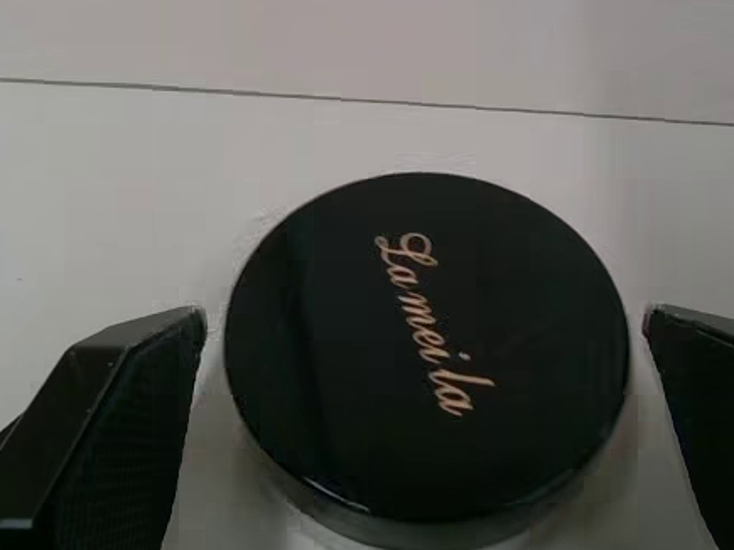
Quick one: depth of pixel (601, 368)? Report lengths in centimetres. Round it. 8 centimetres
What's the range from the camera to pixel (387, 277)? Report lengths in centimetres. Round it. 9 centimetres
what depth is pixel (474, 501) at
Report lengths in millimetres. 74 millimetres
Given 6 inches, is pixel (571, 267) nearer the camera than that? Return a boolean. true
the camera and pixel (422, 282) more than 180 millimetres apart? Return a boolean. false
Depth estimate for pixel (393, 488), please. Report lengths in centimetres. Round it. 7 centimetres
